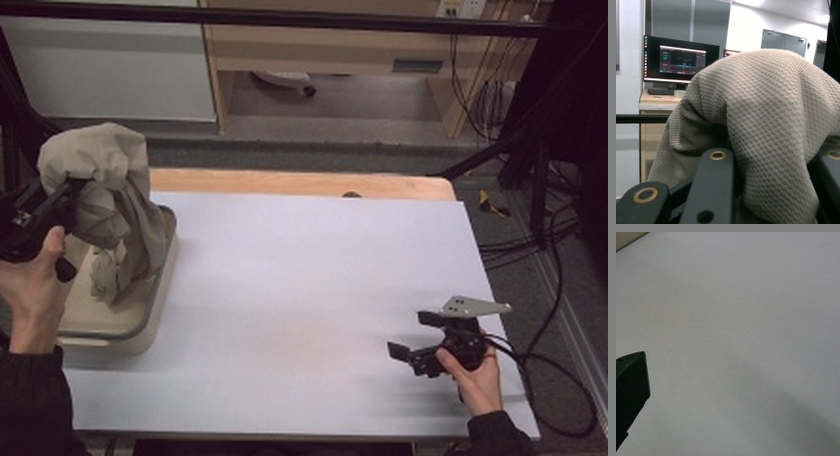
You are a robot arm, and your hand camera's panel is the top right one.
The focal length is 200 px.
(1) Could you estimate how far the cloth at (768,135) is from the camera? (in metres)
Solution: 0.069 m
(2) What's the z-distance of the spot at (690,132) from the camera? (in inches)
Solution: 3.9 in
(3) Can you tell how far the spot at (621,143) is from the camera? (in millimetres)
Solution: 1316 mm
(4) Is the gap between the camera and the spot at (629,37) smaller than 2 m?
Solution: yes
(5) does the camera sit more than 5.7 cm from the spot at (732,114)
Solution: yes
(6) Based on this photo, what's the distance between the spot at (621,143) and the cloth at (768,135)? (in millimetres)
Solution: 1433 mm
